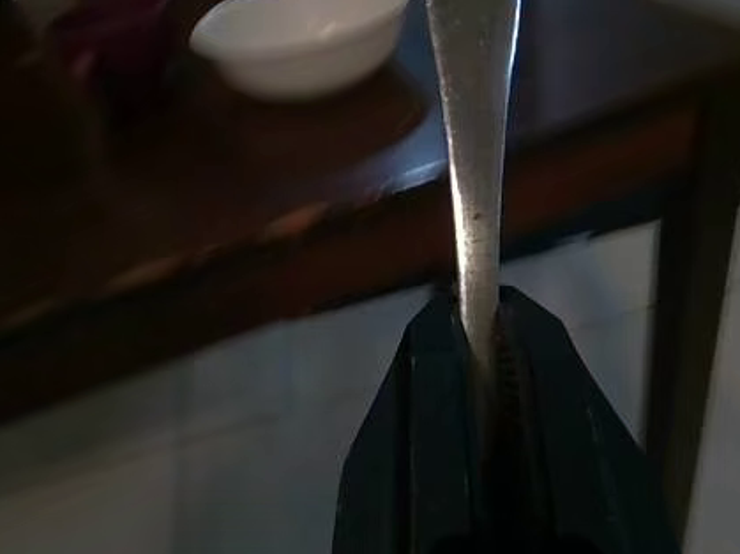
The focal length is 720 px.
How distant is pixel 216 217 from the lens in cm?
39.2

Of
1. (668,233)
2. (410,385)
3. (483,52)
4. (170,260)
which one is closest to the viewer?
(410,385)

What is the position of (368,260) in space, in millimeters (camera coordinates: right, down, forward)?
(-1, -10, 407)

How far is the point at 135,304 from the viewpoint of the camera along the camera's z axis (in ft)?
1.23

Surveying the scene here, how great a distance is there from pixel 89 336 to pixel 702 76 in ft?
1.21

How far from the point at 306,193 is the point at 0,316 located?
6.41 inches

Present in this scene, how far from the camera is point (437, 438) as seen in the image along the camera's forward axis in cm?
7.5

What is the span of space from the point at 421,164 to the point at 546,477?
0.33 meters

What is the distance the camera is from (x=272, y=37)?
551mm

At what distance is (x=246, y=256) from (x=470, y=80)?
28.1 cm

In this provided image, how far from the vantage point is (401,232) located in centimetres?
40.3

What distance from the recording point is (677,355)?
22.44 inches

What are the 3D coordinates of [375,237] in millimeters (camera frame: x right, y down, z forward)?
(3, -23, 399)

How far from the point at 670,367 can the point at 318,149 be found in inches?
13.60

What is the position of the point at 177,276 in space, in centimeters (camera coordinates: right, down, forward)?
(-9.7, -0.1, 37.1)

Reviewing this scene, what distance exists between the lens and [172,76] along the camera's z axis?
572 millimetres

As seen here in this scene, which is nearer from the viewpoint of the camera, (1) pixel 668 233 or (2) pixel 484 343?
(2) pixel 484 343

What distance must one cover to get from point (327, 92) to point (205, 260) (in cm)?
16.7

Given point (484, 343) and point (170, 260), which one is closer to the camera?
point (484, 343)

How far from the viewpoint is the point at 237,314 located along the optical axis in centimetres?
40.2

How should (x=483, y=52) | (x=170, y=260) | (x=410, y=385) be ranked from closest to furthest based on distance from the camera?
(x=410, y=385) → (x=483, y=52) → (x=170, y=260)

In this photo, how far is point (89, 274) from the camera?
1.227ft
